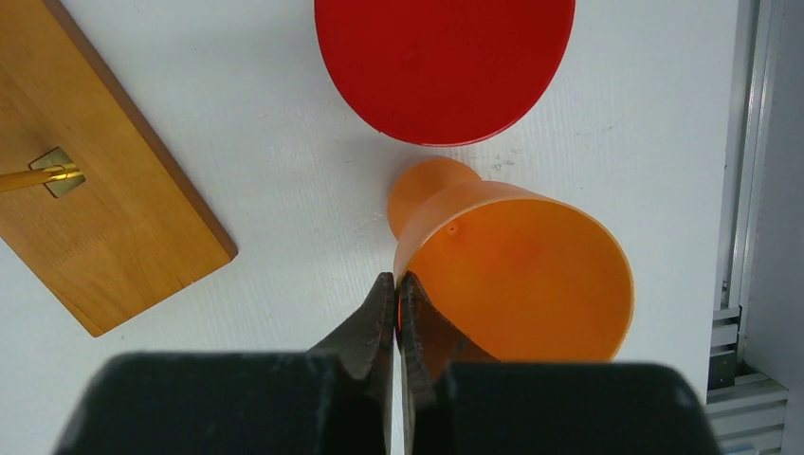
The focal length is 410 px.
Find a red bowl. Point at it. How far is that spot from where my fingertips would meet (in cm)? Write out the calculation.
Where the fingertips would meet: at (399, 280), depth ≈ 14.9 cm
Red bowl: at (442, 65), depth ≈ 13.1 cm
Forward = object depth - fingertip depth = 13.1 - 14.9 = -1.8 cm
Right of the fingertips ≈ 1.4 cm
Down from the fingertips ≈ -7.1 cm
Distance = sqrt(forward^2 + right^2 + down^2) = sqrt((-1.8)^2 + 1.4^2 + (-7.1)^2) = 7.5 cm
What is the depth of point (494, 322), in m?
0.18
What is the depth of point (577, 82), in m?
0.30
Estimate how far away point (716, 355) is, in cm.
40.2
